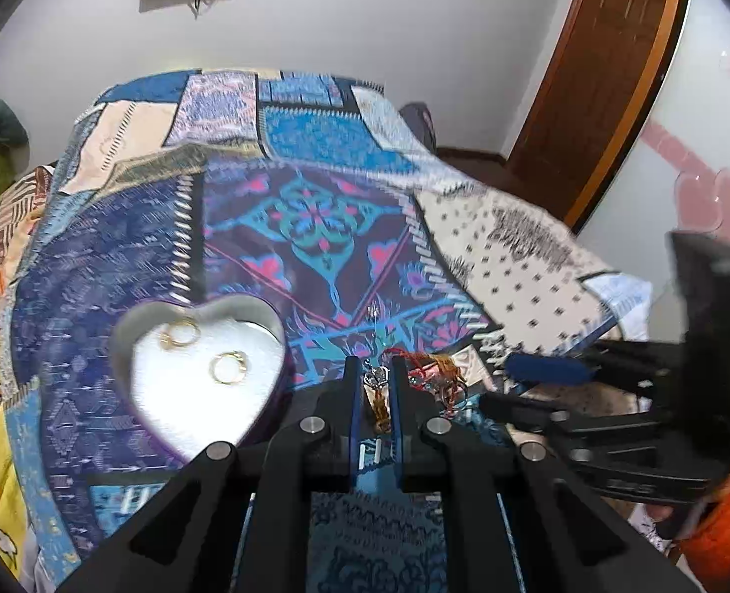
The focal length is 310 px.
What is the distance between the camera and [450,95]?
1467 millimetres

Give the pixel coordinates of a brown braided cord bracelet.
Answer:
[380, 409]

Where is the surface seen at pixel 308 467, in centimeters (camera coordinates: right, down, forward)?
(-1.5, 4.4, 6.9)

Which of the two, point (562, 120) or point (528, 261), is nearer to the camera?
point (528, 261)

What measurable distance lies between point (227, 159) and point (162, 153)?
0.166 m

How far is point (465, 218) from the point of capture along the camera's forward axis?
297 millimetres

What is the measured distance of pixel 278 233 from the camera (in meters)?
0.224

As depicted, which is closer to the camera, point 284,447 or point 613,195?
point 284,447

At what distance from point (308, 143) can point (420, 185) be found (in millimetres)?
219

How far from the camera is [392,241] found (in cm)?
25.9

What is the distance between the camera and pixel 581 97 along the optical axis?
1.201 meters

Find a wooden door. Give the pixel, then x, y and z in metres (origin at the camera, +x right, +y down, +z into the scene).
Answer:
[601,93], at (1.351, -1.171, 1.061)

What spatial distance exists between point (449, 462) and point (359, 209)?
22.9 centimetres

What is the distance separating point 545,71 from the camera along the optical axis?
4.455ft

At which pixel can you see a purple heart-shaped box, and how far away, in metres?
[127,362], 0.126 metres

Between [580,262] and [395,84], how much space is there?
151.6 centimetres

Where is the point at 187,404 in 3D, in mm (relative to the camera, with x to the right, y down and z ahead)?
(-88, 53, 126)

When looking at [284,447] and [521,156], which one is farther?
[521,156]

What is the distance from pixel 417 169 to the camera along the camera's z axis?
487mm

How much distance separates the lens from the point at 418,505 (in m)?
0.138
